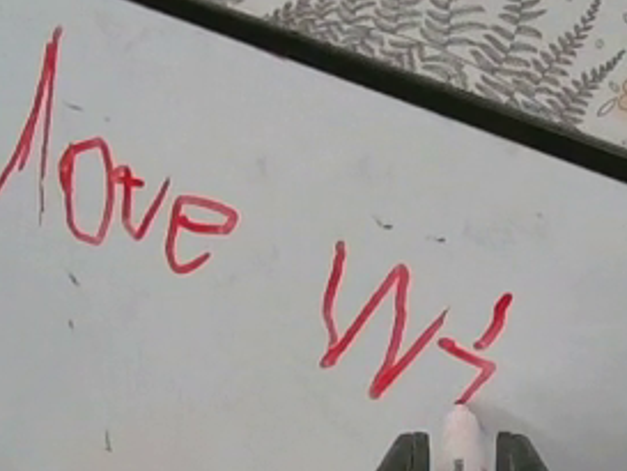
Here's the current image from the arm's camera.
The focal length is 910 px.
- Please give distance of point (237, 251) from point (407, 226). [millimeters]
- approx. 47 mm
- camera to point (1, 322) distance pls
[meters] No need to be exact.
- approx. 0.28 m
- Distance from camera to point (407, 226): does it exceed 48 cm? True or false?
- false
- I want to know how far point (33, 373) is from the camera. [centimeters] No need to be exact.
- approx. 28 cm
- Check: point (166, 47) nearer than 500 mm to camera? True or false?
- true
